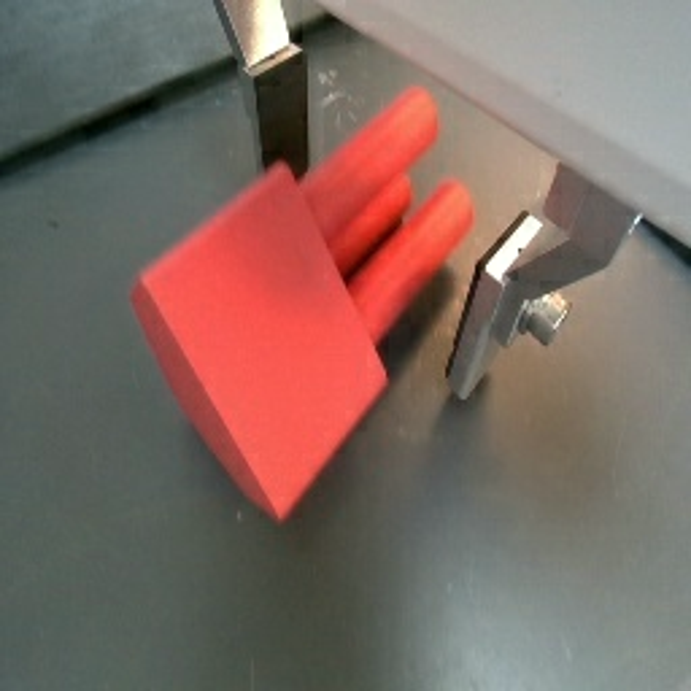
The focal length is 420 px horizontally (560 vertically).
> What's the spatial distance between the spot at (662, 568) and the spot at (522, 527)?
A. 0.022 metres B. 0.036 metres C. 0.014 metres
B
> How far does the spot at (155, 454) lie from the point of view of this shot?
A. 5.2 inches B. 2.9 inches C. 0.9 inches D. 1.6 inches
A
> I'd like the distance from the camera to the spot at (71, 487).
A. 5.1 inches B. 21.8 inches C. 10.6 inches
A
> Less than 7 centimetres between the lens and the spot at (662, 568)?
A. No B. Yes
A
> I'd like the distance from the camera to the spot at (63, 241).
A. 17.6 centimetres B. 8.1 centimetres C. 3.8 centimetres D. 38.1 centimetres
A
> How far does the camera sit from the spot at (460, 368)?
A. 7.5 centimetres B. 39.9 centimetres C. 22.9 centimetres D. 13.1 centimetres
D
